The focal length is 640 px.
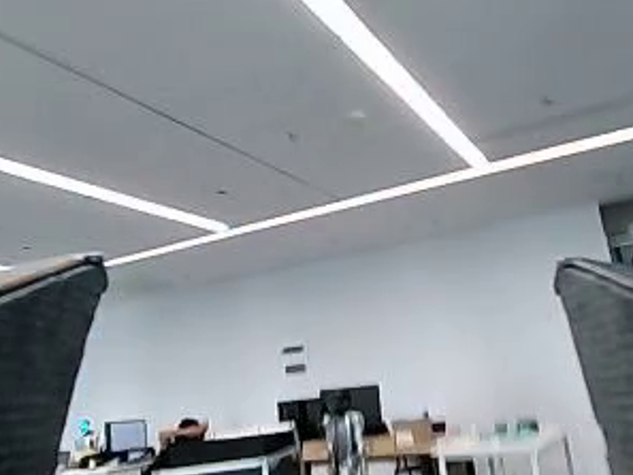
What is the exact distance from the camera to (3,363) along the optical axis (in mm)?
71

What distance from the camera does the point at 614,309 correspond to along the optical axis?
0.081 m

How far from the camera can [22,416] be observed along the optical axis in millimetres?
74

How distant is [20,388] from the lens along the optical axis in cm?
7.4

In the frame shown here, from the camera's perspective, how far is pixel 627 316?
0.254 feet
